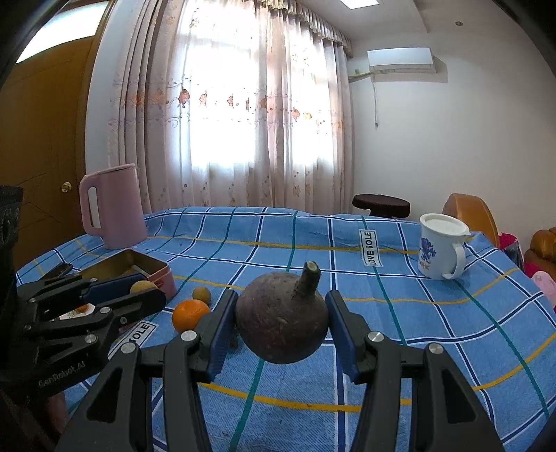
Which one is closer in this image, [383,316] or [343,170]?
[383,316]

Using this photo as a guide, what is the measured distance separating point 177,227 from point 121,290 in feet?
1.39

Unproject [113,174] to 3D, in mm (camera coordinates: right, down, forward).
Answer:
(-416, -163, 395)

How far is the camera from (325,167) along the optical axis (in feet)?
6.75

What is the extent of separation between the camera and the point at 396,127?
1.93m

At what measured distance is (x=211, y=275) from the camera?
34.0 centimetres

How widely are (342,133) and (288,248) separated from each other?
2.18 m

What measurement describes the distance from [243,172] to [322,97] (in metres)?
1.24

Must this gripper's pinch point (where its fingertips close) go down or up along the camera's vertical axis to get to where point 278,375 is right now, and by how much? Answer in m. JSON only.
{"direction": "down", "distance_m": 0.089}

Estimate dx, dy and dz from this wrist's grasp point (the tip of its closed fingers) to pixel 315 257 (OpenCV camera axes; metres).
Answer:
(0.064, -0.003, 0.268)

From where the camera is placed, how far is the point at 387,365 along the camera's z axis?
5.8cm

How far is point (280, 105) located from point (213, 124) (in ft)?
1.96

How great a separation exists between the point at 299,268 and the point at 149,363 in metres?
0.31

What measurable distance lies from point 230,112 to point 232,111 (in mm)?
24

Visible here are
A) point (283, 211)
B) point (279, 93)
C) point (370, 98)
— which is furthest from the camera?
point (370, 98)

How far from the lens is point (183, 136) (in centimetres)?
103.0

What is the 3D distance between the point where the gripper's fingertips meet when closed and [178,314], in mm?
144

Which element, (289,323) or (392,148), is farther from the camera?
(392,148)

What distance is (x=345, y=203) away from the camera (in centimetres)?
241.0

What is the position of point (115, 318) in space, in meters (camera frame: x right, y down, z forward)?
(-0.098, 0.047, 0.093)

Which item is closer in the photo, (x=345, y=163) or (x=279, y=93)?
(x=279, y=93)

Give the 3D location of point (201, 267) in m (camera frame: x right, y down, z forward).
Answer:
(-0.140, 0.051, 0.363)

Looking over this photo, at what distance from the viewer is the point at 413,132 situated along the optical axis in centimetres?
181.2

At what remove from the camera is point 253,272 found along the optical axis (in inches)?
13.78

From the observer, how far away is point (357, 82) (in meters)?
2.01

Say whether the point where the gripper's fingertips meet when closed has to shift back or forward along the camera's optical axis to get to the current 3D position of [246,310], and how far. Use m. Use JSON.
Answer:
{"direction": "back", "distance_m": 0.033}

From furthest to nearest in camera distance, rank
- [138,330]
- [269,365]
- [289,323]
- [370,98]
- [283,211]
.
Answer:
[370,98], [283,211], [138,330], [269,365], [289,323]
